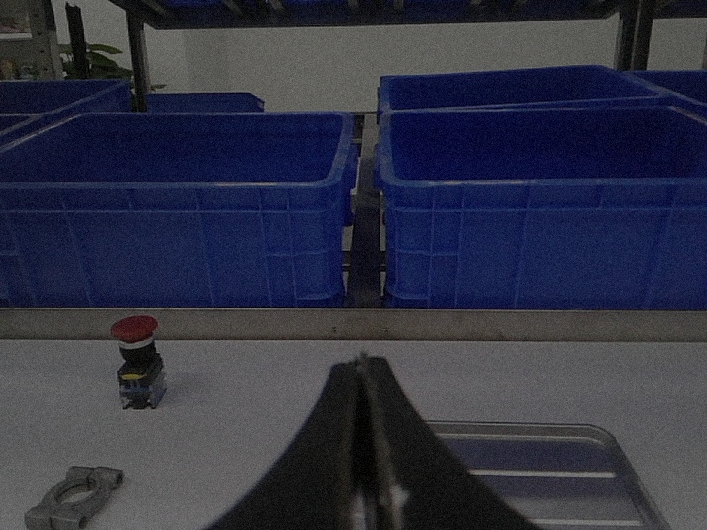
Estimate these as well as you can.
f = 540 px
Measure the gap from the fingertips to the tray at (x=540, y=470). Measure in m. 0.332
